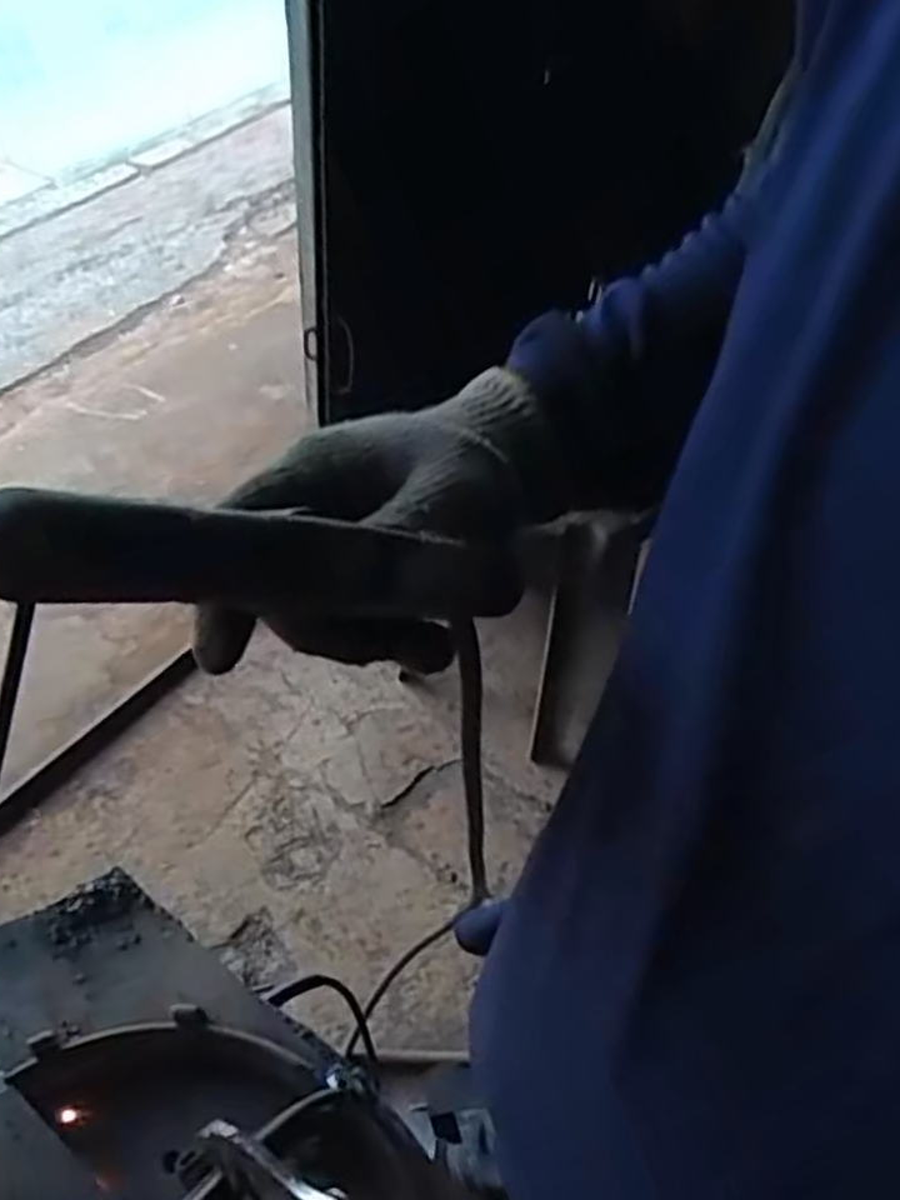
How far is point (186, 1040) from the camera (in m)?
0.379
